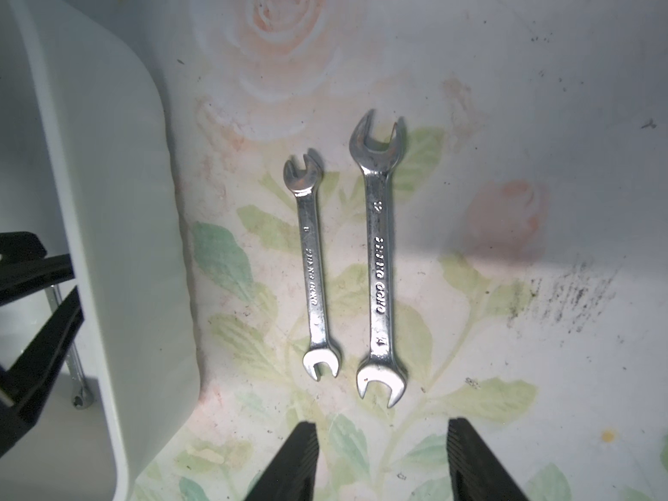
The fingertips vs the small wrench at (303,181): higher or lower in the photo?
lower
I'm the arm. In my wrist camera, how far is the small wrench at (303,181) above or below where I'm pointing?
up: 2.2 inches
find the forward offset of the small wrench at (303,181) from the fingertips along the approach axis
3.7 inches
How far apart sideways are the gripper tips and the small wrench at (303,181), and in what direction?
left: 1.5 inches
